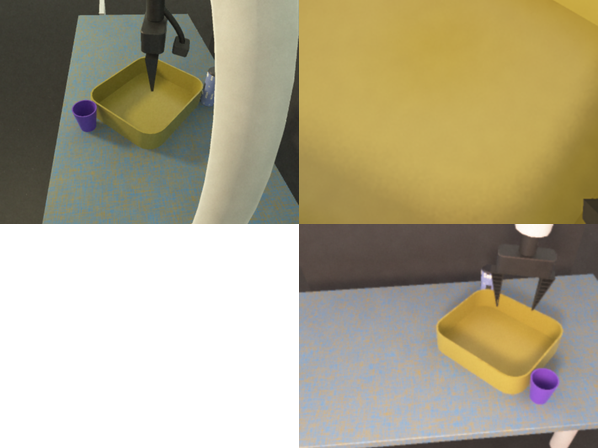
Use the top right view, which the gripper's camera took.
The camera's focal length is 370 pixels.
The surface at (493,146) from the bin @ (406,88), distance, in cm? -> I'd say 7.0 centimeters.
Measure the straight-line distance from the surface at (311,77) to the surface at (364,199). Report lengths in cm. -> That's roughly 9.1 centimeters.
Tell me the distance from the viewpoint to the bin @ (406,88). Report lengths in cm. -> Its depth is about 23.9 centimeters.
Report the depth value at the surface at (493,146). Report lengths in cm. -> 25.1 centimeters, roughly.
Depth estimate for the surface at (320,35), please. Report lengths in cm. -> 22.8 centimeters.
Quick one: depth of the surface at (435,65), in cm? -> About 23.6 centimeters from the camera.
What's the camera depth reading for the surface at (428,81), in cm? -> I'd estimate 23.8 centimeters.
